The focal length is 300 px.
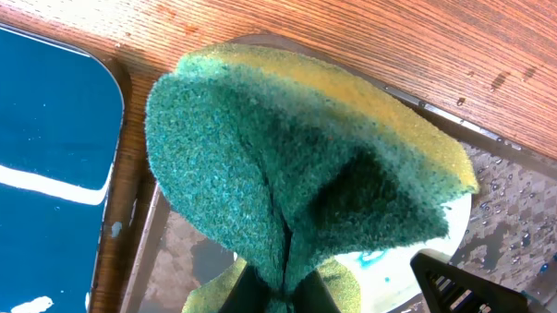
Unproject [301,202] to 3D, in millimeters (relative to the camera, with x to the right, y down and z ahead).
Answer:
(6, 11, 74)

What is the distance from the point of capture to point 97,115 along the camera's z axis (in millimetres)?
181

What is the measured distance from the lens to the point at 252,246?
0.249 ft

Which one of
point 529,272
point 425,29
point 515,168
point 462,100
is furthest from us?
point 529,272

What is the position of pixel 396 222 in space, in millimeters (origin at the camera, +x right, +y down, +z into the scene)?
(25, 14, 63)

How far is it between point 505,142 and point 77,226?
1.080 ft

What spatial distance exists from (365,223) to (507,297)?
21.4 centimetres

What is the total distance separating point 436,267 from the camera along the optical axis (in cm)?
24.7

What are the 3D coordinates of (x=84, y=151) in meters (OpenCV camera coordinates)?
(-0.122, -0.003, 0.189)

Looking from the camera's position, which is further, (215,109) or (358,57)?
(358,57)

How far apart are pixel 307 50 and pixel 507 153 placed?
0.621 ft

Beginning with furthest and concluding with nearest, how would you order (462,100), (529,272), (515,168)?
(529,272)
(515,168)
(462,100)

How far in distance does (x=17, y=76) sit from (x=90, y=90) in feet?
0.121

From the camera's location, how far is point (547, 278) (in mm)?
314

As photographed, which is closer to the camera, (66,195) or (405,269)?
(66,195)

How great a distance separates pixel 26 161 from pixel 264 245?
0.621ft

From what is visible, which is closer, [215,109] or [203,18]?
[215,109]

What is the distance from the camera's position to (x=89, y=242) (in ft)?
0.700

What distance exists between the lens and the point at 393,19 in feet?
0.625

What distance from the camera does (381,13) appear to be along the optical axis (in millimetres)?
188

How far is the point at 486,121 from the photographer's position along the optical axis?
0.751ft

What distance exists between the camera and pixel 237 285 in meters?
0.070

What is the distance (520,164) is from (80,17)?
1.095 ft
